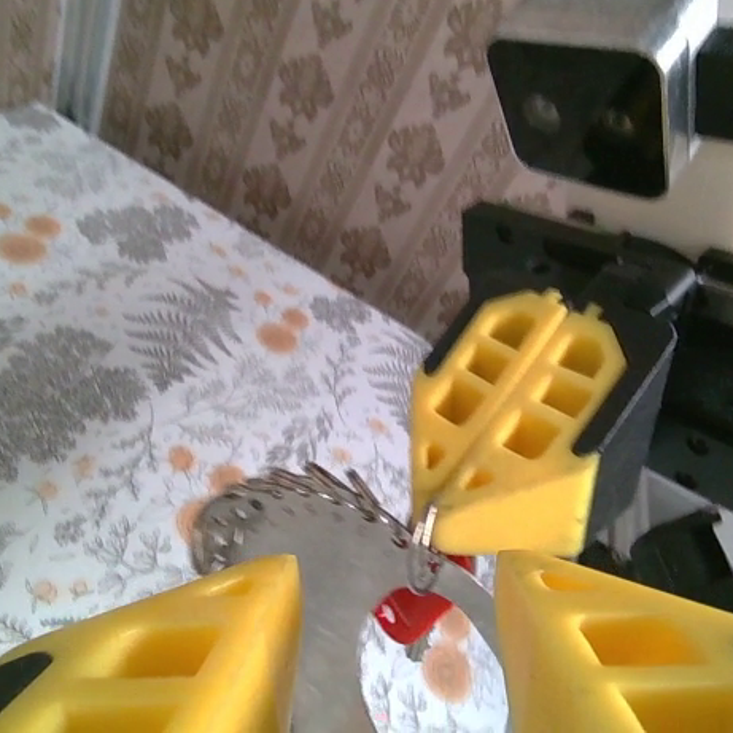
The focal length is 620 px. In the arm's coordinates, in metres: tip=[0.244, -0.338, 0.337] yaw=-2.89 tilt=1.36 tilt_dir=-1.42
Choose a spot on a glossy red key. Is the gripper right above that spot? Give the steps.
Glossy red key: at (407, 614)
Going straight down, the gripper lands: below the image
Gap right in the image ~ 0.026 m
Gap up in the image ~ 0.025 m
Image right, in the arm's axes = (cos(yaw), sin(yaw)) = (cos(-2.89), sin(-2.89)) = (-0.969, -0.249)
Image up, in the arm's axes = (-sin(yaw), cos(yaw)) = (0.249, -0.969)
Move = gap right * image right + gap up * image up = 0.026 * (-0.969, -0.249) + 0.025 * (0.249, -0.969) = (-0.019, -0.031) m
Goal = tip + move = (0.244, -0.338) + (-0.019, -0.031) = (0.225, -0.369) m
Length of the move = sqrt((-0.019)**2 + (-0.031)**2) = 0.036 m
Lined up (within 0.02 m)? 0.036 >= 0.02, so no
